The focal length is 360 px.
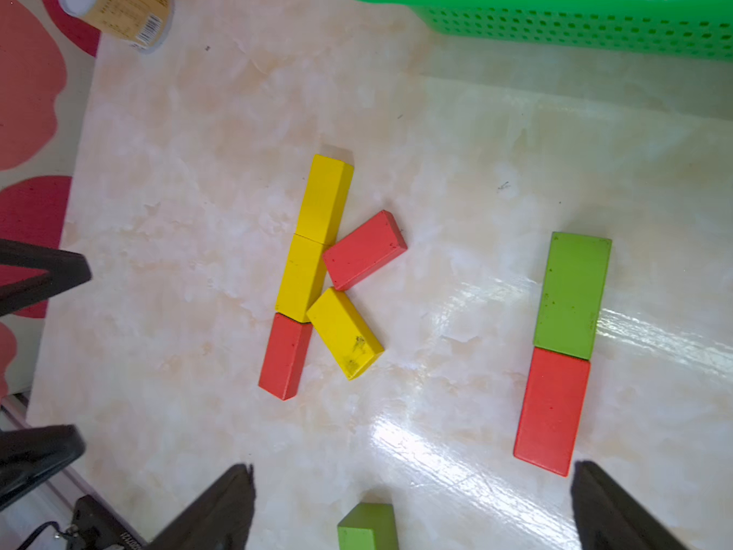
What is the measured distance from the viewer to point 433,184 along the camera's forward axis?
25.7 centimetres

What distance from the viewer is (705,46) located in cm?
16.8

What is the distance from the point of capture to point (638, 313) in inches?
7.61

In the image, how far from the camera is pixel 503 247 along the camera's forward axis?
9.14 inches

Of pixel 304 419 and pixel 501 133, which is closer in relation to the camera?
pixel 501 133

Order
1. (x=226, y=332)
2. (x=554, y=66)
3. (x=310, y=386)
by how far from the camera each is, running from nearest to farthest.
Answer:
(x=554, y=66) → (x=310, y=386) → (x=226, y=332)

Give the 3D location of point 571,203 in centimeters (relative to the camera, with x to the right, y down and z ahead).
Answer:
(12.9, -4.2, 21.3)

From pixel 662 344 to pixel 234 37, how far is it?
41.6 centimetres

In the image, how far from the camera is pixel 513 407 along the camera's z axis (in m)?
0.23

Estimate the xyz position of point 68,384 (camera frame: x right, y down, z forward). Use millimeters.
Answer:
(-347, 121, 474)

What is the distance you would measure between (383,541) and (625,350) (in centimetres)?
19.6

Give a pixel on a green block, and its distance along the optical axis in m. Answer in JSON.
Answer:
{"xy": [573, 297], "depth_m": 0.184}

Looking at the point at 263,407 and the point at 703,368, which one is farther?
the point at 263,407

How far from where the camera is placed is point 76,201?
483mm

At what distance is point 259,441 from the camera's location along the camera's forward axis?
0.33 metres

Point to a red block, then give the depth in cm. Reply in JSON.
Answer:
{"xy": [553, 410], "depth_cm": 18.7}

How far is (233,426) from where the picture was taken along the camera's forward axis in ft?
1.12

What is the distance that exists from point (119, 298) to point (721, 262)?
52.7 cm

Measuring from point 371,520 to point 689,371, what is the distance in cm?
21.6
